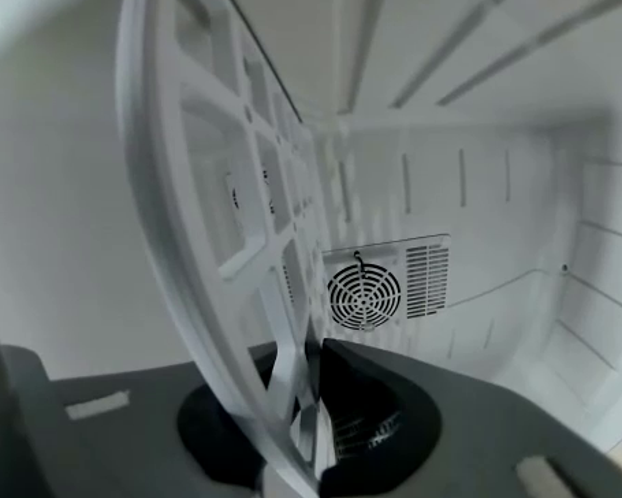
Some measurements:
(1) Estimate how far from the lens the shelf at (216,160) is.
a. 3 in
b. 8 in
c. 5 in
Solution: b
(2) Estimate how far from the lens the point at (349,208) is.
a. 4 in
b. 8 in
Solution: b
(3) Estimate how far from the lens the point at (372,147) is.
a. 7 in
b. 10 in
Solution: a
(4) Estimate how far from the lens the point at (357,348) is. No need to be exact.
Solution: 3 in
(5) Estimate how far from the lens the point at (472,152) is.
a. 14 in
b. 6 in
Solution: b
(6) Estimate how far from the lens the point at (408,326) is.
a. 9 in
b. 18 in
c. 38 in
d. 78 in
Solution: a
